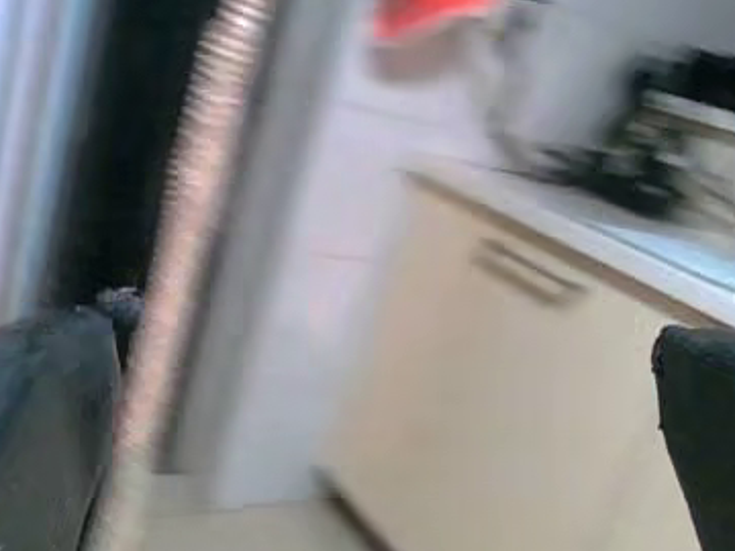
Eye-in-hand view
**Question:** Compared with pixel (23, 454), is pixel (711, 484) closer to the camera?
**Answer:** Nope.

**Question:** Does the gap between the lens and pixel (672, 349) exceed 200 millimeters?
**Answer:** Nope.

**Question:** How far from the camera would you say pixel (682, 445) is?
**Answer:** 97 millimeters.

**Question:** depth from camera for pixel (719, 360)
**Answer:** 91 millimeters.

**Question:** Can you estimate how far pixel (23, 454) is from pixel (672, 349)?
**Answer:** 73 millimeters.

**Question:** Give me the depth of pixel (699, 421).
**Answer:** 93 millimeters.

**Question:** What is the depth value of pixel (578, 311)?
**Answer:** 944 millimeters.

